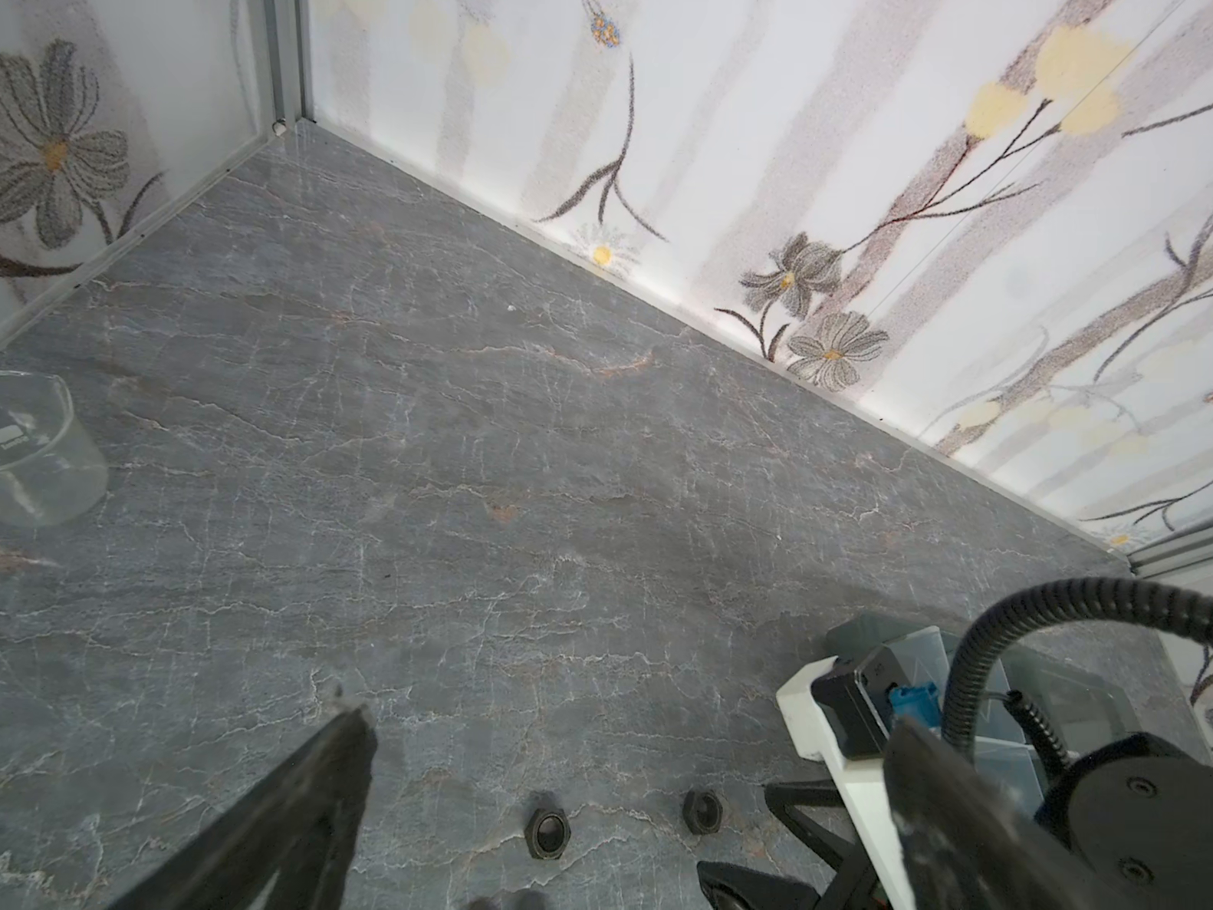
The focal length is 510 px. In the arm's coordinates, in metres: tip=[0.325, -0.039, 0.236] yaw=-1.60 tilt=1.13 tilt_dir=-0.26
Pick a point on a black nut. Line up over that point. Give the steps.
Black nut: at (545, 835)
Going straight down, the gripper lands at: (428, 794)
Error right in the image ≈ 0.062 m
Error up in the image ≈ -0.016 m
Image right, in the arm's axes = (cos(yaw), sin(yaw)) = (cos(-1.60), sin(-1.60)) = (-0.029, -1.000)
Image up, in the arm's axes = (-sin(yaw), cos(yaw)) = (1.000, -0.029)
Move = error right × image right + error up × image up = 0.062 × (-0.029, -1.000) + (-0.016) × (1.000, -0.029) = (-0.018, -0.062) m
Goal = tip + move = (0.325, -0.039) + (-0.018, -0.062) = (0.307, -0.101) m
Distance to move = √((-0.018)² + (-0.062)²) = 0.065 m
Lined up before moving (within 0.02 m)? 0.065 ≥ 0.02, so no
